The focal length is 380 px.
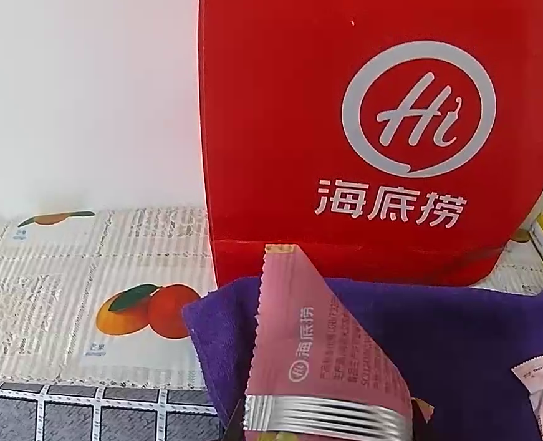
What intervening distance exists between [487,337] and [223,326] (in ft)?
0.632

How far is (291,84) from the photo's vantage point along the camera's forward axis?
180 millimetres

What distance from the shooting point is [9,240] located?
320 millimetres

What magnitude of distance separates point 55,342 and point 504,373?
13.21 inches

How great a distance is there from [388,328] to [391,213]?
0.254 feet

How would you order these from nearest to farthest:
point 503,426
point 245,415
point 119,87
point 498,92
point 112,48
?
point 245,415 < point 498,92 < point 503,426 < point 112,48 < point 119,87

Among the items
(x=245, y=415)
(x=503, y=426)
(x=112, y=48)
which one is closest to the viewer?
(x=245, y=415)

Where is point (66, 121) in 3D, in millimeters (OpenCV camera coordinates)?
(-181, -96, 299)

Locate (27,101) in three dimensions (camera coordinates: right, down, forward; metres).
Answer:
(-0.216, -0.118, 0.280)

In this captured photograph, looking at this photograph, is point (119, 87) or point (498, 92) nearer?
point (498, 92)

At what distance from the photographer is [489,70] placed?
0.540ft

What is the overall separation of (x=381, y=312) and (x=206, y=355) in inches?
4.65

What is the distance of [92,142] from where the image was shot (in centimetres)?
31.5

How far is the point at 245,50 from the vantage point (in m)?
0.168

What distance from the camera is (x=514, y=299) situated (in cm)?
24.7

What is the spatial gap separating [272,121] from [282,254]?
10.5 centimetres

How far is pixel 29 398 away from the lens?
0.199 meters

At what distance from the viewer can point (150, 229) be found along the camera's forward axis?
336mm

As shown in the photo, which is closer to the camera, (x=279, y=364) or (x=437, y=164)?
(x=279, y=364)

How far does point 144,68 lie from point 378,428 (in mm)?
296

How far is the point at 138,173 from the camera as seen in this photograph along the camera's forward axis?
1.115ft

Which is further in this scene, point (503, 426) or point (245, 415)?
point (503, 426)

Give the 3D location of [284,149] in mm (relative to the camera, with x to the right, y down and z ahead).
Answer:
(6, -39, 207)
